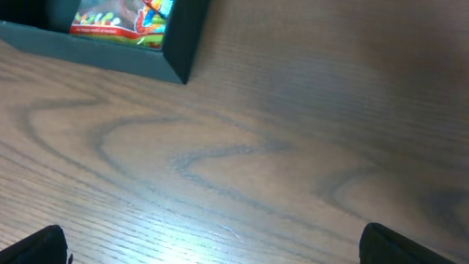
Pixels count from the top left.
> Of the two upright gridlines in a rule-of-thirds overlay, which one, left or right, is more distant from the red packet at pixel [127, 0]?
Right
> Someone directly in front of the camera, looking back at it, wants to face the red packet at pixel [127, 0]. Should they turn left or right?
Right
